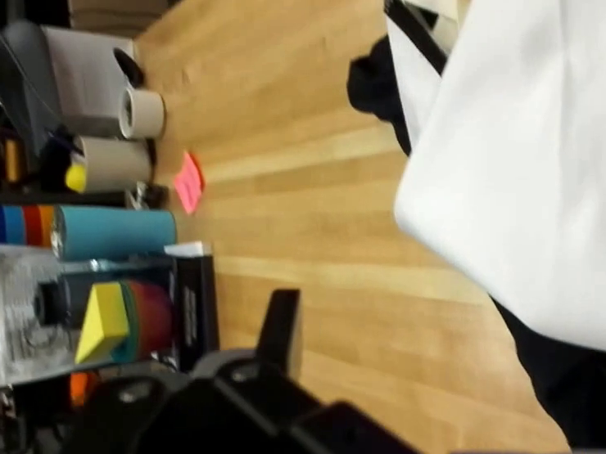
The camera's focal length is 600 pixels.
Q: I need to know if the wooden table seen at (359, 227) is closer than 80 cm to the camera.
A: yes
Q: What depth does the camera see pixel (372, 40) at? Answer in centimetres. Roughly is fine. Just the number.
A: 57
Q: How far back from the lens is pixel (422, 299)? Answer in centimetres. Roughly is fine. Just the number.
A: 52
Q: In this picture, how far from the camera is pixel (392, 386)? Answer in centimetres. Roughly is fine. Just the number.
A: 56
